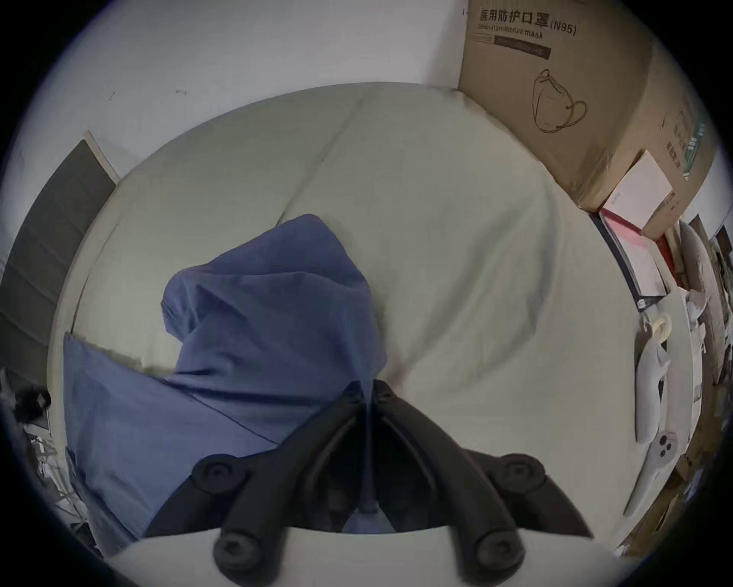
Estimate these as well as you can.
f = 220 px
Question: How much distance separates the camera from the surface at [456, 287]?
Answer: 5.8 inches

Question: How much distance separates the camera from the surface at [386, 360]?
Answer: 5.0 inches

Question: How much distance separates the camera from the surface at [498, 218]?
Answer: 7.0 inches

